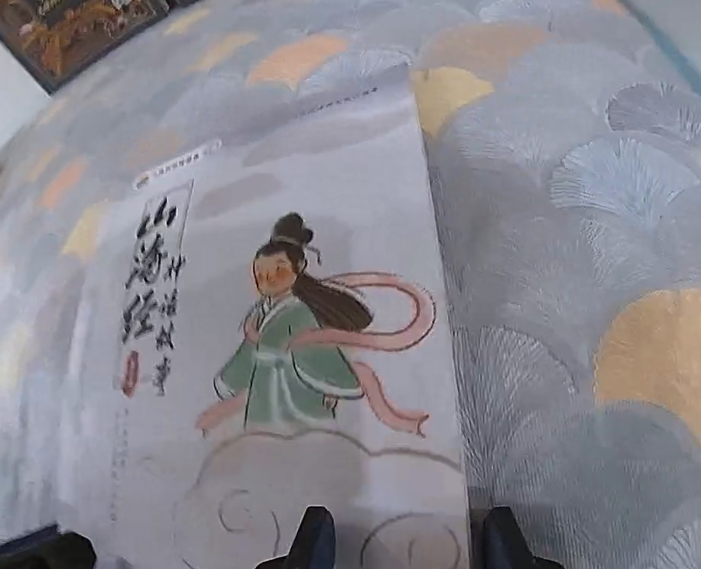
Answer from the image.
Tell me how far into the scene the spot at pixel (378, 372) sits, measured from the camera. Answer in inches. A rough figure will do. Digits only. 5
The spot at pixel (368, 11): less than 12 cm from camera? No.
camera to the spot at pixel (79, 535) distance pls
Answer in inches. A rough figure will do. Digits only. 5
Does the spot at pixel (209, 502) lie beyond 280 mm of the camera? No.
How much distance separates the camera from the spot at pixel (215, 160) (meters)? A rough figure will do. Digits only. 0.21
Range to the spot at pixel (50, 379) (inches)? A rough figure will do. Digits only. 8
